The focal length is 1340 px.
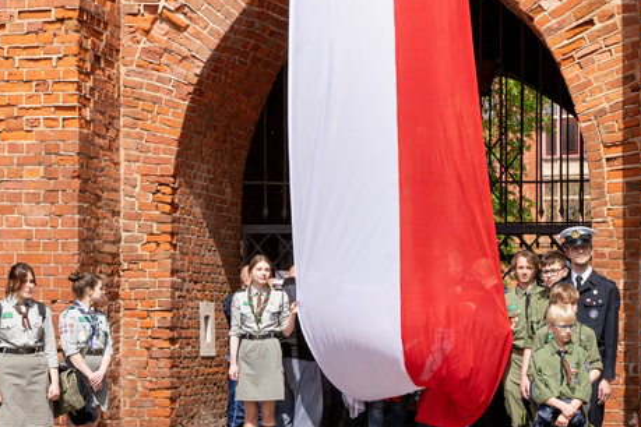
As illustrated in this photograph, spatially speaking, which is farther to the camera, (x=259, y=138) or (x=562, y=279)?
(x=259, y=138)

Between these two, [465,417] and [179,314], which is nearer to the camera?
[465,417]

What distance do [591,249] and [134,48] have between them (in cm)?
390

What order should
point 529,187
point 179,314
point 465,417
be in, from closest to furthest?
1. point 465,417
2. point 179,314
3. point 529,187

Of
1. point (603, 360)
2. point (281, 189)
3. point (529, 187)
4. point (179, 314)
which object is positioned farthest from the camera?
point (529, 187)

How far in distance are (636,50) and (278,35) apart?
299 cm

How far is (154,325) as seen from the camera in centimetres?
1028

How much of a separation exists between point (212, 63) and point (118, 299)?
1954 millimetres

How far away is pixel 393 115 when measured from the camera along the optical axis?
6.81 meters

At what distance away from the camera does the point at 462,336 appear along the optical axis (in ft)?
23.0

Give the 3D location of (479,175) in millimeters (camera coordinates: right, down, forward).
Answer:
(860, -207, 7244)

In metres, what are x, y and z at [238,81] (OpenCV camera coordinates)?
(-0.67, -1.07, 10.92)

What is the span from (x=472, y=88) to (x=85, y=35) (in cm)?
354

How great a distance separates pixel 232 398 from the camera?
35.5 ft

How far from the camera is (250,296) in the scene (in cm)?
962

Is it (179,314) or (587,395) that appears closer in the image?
(587,395)

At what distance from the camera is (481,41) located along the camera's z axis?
45.4 ft

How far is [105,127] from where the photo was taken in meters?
10.0

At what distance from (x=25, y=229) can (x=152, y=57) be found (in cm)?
176

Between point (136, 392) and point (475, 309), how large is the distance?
3986mm

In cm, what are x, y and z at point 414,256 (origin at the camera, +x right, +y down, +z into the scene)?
(48, 22, 683)

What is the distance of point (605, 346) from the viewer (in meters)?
8.54

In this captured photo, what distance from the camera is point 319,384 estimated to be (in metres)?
10.0
